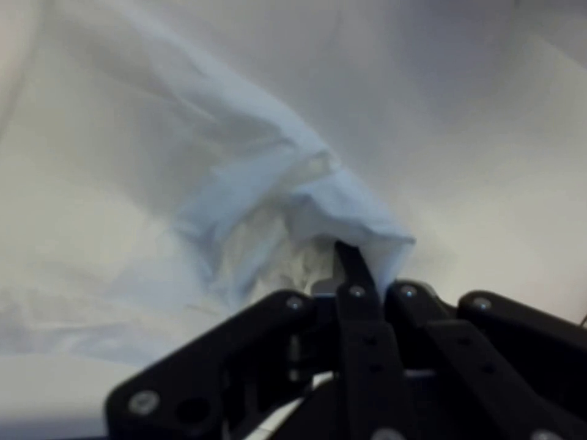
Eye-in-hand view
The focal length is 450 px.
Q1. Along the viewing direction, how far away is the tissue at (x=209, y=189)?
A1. 14.0cm.

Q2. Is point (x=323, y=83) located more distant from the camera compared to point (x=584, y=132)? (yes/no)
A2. No.

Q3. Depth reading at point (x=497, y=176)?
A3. 17.6cm.

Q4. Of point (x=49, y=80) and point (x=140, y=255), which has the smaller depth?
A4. Point (x=49, y=80).

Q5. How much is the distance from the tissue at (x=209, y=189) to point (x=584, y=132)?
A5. 14.3cm.

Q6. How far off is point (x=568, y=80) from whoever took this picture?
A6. 15.7cm.

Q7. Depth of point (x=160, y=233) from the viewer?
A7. 14.4cm.

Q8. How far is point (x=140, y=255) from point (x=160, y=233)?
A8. 1.1cm.

